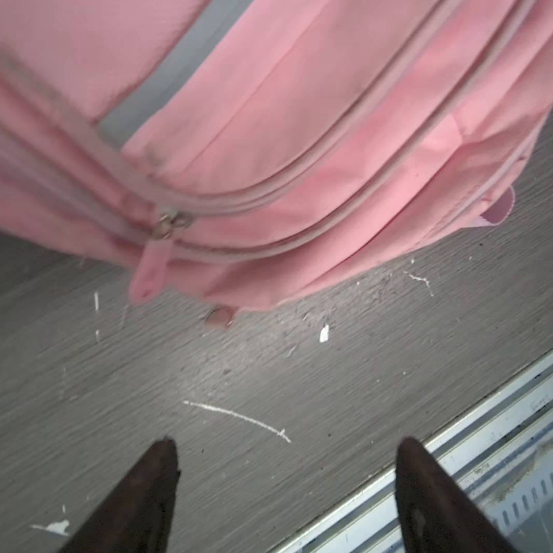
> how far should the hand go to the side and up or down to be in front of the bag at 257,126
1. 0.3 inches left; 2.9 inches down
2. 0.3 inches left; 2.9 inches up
2. 0.3 inches left; 2.9 inches up
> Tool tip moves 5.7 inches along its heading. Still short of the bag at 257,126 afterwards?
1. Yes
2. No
2. No
